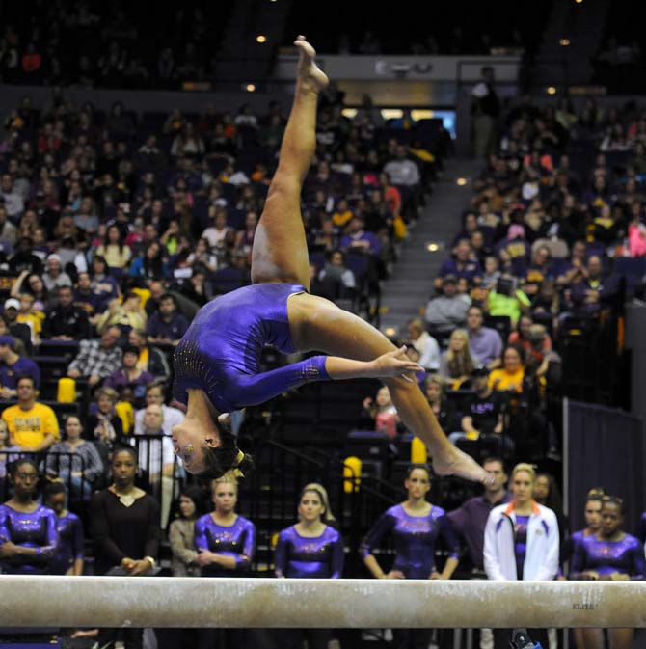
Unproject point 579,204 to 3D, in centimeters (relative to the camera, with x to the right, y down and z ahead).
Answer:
(343, -160, 1684)

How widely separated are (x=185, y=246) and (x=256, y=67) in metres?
10.1

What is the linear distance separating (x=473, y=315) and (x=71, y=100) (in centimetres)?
1167

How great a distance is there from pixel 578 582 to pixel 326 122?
52.0 ft

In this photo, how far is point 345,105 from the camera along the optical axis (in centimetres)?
2431

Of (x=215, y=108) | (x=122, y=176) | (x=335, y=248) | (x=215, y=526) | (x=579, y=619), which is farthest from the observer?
(x=215, y=108)

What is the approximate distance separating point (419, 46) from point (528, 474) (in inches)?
652

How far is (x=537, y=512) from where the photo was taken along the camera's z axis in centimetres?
922

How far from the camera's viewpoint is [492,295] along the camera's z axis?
45.4 ft

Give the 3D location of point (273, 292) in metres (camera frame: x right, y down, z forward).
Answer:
(-0.23, -0.15, 5.88)

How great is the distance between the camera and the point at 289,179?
244 inches

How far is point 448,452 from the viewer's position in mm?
5914

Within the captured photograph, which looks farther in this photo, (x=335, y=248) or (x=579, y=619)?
(x=335, y=248)

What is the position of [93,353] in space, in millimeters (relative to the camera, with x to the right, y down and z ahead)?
(-2279, 287, 12508)

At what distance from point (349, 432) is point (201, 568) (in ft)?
9.55

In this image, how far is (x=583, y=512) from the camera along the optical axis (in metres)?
11.1

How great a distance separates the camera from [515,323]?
13.3 m

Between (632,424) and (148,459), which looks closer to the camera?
(148,459)

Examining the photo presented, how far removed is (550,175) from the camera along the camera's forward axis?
18.0m

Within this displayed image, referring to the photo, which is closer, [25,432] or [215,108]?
[25,432]

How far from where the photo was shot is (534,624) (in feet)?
16.9

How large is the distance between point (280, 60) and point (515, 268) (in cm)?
1169

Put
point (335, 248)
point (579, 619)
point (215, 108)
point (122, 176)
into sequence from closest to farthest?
point (579, 619)
point (335, 248)
point (122, 176)
point (215, 108)
